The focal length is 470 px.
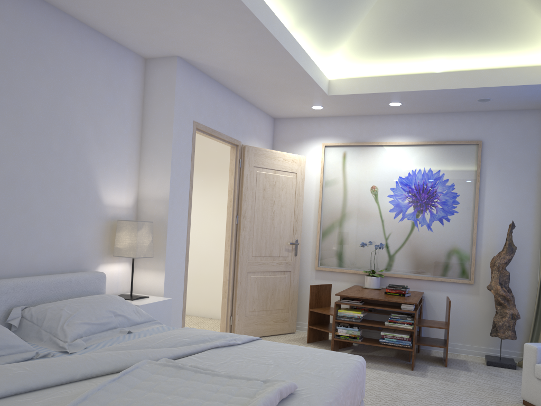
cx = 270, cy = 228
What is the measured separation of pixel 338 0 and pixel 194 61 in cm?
122

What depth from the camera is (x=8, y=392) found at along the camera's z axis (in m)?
1.72

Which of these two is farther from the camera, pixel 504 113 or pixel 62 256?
pixel 504 113

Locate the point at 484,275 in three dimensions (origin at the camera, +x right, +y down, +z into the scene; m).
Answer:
(2.17, 0.48, 4.76)

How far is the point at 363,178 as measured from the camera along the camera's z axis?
5.22 m

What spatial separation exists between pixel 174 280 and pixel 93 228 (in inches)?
31.3

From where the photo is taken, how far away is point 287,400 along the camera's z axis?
183 centimetres

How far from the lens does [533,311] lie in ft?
15.0

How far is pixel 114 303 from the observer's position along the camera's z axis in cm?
293

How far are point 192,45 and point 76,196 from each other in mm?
1382

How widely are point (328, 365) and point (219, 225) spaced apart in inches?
147

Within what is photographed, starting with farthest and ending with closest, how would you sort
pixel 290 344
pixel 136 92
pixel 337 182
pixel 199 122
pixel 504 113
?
pixel 337 182
pixel 504 113
pixel 199 122
pixel 136 92
pixel 290 344

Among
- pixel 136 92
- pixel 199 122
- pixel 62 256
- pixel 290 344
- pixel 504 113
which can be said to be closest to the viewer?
pixel 290 344

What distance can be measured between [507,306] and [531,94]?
1943 mm

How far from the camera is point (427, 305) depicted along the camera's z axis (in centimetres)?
495

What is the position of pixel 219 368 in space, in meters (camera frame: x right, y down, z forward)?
(-0.24, 0.65, 2.16)

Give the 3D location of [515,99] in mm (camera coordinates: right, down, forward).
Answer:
(2265, -1188, 4328)

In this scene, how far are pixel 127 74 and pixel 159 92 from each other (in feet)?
0.89

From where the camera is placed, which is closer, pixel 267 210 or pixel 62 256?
pixel 62 256

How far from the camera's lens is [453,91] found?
4200 millimetres

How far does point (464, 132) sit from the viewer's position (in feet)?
15.9

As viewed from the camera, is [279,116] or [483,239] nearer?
[483,239]

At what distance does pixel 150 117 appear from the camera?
377 cm
